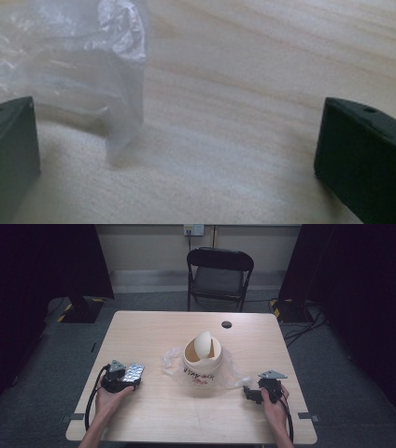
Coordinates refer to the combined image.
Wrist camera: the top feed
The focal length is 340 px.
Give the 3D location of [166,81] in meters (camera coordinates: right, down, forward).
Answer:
(-0.013, -0.012, 0.131)

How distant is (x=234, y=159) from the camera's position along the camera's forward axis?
123mm

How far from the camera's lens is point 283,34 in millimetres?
145

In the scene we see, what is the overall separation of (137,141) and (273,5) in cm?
8.4

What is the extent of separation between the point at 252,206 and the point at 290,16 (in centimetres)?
8.1

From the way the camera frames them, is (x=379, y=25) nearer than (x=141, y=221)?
No

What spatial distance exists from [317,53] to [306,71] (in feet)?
0.034

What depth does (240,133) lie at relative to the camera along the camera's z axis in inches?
4.99

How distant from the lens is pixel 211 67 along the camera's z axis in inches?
5.35

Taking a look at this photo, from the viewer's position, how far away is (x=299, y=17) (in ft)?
0.489

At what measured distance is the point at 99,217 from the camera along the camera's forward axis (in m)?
0.110

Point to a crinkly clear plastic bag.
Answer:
(53, 56)

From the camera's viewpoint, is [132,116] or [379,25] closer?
[132,116]

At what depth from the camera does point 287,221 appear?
117 mm

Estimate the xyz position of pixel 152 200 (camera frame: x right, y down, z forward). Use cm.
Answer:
(-1.6, 3.0, 11.4)

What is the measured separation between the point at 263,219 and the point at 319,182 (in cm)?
2.3

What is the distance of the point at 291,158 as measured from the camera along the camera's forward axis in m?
0.125
